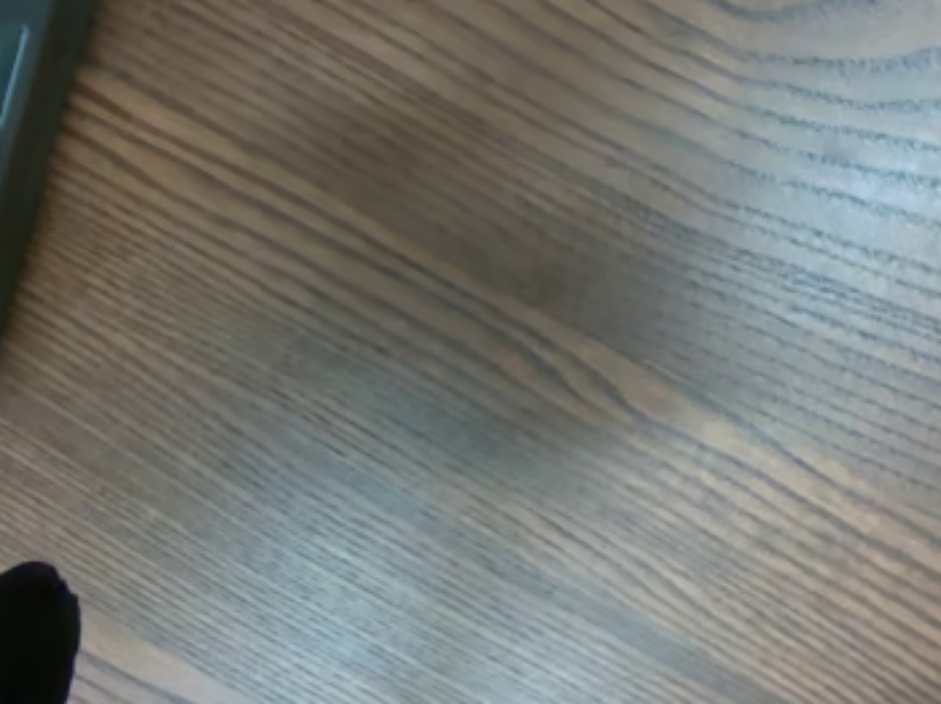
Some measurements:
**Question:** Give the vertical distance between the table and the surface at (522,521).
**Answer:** 0.0 inches

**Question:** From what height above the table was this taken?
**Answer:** 9.7 inches

